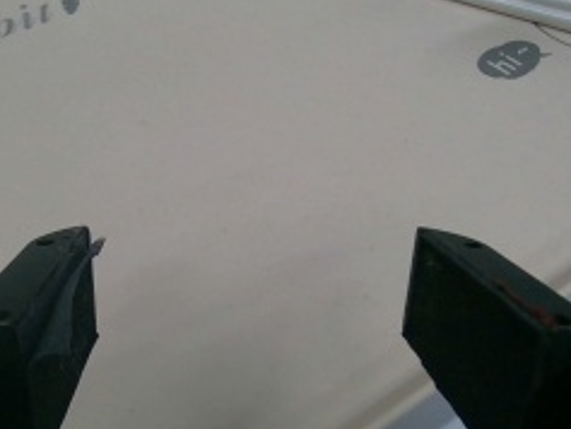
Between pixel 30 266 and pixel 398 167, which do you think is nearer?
pixel 30 266

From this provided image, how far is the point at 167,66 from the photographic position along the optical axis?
21.3 cm

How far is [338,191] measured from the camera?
0.186 meters

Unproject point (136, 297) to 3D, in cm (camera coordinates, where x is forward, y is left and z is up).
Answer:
(15.2, 4.5, -2.5)

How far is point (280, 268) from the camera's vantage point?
0.542 feet

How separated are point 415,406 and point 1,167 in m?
0.155

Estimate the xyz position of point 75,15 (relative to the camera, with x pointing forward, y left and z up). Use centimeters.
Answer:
(22.5, 9.4, 8.9)

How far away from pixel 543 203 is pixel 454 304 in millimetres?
120

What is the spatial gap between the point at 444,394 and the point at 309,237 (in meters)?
0.086

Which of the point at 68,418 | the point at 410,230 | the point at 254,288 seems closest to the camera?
the point at 68,418

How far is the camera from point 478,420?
0.085m

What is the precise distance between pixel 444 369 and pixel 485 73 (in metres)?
0.168

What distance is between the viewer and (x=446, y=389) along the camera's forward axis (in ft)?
0.305

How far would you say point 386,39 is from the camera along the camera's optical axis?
0.236 meters

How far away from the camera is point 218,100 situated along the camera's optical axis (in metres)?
0.204

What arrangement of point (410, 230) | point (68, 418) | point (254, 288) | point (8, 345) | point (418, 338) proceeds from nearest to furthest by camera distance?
point (8, 345), point (418, 338), point (68, 418), point (254, 288), point (410, 230)

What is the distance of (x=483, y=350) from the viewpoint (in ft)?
0.275

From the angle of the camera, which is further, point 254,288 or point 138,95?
point 138,95

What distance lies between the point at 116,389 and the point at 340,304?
70 mm

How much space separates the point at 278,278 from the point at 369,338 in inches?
1.26

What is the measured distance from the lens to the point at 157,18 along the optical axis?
22.9 cm

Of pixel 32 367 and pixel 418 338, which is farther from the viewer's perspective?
pixel 418 338

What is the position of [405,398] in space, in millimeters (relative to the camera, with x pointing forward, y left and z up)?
(147, -32, -50)
